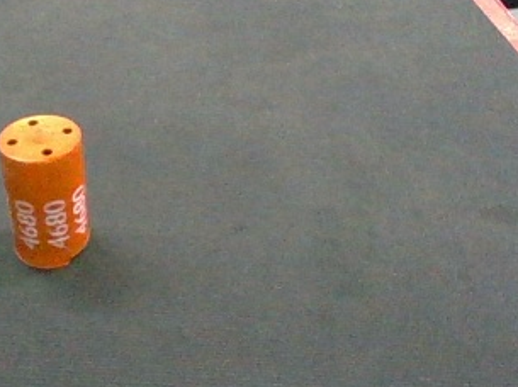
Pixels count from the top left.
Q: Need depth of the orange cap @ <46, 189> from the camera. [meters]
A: 0.363m.
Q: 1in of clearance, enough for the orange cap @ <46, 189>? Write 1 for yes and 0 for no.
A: 0
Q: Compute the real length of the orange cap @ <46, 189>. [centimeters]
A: 9.0cm.
